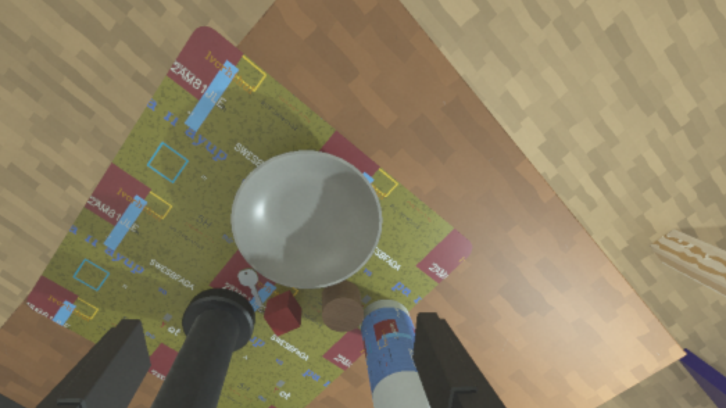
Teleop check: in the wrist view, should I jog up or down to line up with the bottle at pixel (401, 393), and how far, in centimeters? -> 19.9 cm down relative to the gripper axis.
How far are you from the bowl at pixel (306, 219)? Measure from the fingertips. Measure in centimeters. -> I'd put it at 28.3 cm.
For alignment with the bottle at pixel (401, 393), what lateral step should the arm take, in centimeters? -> From here, 9.0 cm to the right.
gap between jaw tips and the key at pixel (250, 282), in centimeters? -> 32.8 cm.
